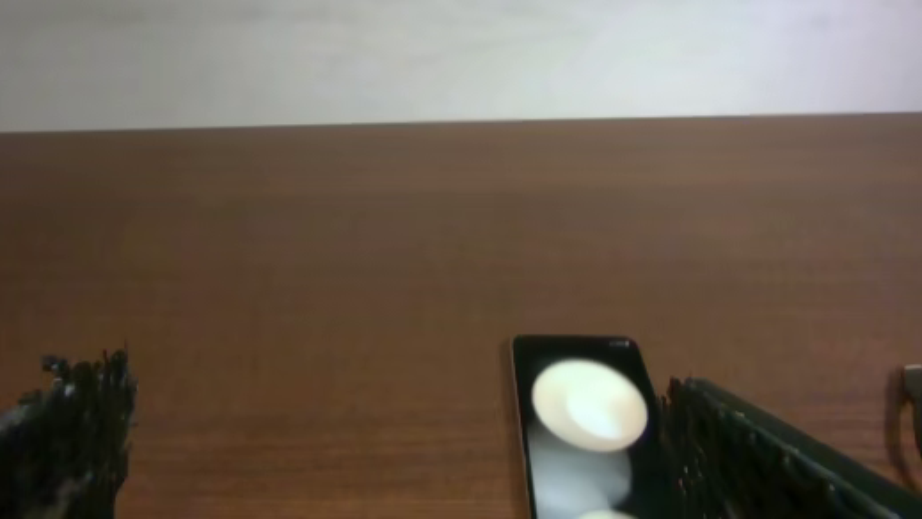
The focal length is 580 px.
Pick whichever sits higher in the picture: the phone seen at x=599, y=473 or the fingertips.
the fingertips
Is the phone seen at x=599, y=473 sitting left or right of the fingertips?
right
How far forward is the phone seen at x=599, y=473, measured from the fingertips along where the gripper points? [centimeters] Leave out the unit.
11.1
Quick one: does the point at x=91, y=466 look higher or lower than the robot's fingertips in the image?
lower
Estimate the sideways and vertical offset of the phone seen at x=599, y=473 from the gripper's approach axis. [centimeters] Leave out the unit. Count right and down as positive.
[8.8, 15.7]
